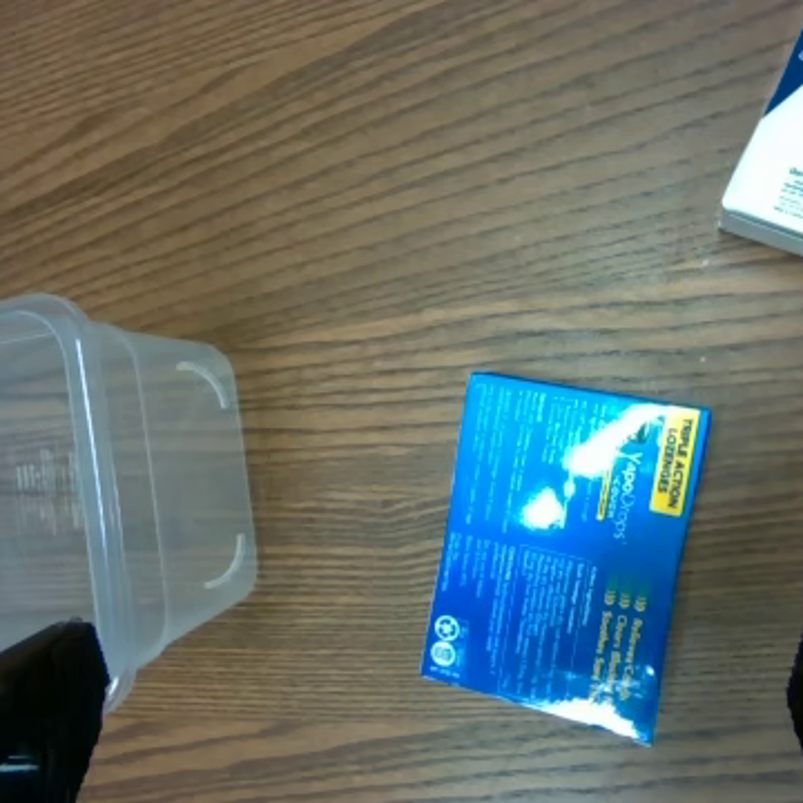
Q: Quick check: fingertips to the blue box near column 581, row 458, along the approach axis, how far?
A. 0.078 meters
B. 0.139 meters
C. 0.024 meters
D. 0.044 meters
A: B
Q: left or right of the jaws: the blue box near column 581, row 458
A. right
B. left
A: A
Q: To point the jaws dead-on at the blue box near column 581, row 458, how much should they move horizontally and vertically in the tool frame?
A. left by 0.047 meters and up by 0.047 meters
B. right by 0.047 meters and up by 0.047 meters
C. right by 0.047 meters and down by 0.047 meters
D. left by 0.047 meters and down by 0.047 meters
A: C
